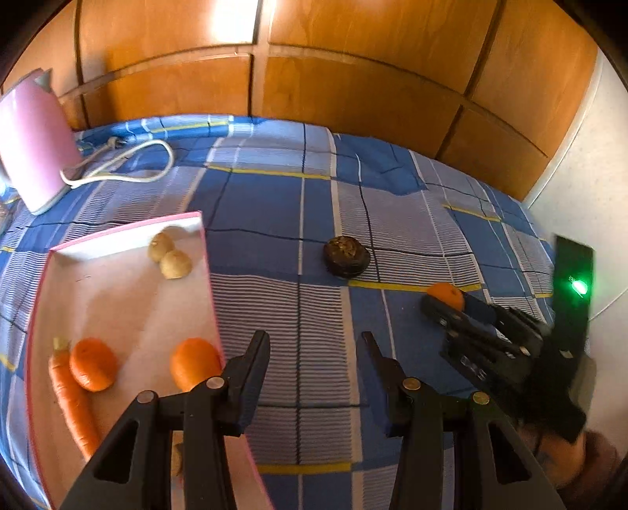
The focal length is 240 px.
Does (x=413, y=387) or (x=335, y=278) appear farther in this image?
(x=335, y=278)

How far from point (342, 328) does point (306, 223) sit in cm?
12.0

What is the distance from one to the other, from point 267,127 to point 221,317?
0.331 meters

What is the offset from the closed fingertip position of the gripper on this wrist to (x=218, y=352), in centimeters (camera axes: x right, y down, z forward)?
(-5.7, 1.4, 0.4)

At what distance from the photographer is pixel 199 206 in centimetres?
23.8

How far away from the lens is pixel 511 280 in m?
0.269

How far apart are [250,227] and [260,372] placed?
0.173 metres

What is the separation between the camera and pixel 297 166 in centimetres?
30.0

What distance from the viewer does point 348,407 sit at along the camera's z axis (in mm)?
153

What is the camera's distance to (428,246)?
0.266 metres

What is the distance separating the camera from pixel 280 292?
7.83 inches

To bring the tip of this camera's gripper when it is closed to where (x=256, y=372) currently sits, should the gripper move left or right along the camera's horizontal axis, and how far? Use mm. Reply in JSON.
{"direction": "left", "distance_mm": 21}

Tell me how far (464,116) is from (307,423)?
555mm

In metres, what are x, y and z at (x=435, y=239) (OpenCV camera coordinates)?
(0.156, -0.043, 0.274)

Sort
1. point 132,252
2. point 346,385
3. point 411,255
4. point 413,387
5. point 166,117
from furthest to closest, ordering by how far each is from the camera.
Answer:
point 166,117 → point 411,255 → point 132,252 → point 346,385 → point 413,387

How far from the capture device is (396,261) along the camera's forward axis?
24.5cm

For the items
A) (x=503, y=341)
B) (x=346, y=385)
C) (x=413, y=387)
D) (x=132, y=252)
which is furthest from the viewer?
(x=132, y=252)

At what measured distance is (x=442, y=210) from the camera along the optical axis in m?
0.294

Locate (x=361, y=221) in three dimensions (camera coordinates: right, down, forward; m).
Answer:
(0.057, -0.059, 0.268)

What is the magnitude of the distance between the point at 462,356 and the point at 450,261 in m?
0.168

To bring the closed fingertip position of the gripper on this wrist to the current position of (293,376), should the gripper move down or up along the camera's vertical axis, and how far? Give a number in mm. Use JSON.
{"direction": "down", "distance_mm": 39}

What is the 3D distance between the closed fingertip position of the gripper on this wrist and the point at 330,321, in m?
0.065

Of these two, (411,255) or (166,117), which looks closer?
(411,255)

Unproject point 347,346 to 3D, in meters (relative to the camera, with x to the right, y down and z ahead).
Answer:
(0.028, 0.057, 0.182)

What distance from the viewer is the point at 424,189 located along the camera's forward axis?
0.304m

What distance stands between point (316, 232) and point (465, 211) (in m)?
0.272
